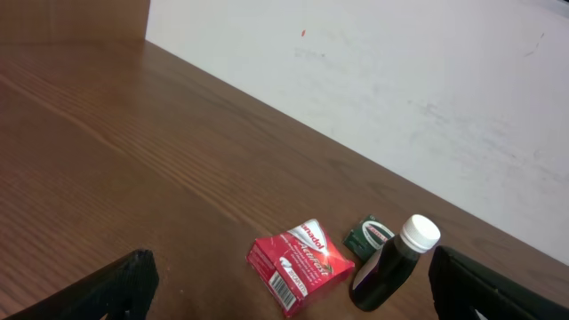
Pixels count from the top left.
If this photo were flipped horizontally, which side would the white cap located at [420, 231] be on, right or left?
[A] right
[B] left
B
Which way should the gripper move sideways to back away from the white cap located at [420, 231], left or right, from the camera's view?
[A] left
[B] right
A
